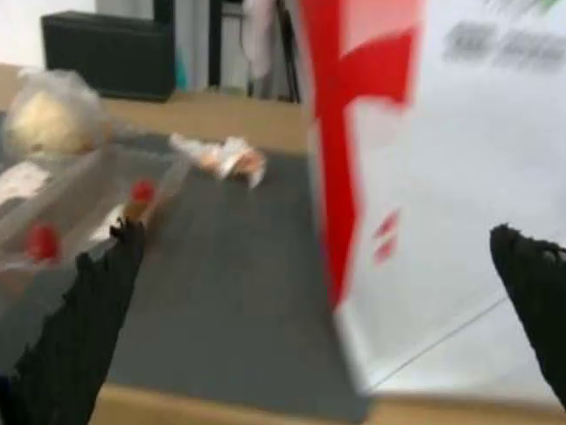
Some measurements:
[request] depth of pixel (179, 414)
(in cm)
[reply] around 25.9 cm
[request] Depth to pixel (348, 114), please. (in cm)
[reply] around 25.9 cm
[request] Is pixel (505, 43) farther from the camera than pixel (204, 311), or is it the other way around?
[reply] pixel (204, 311)
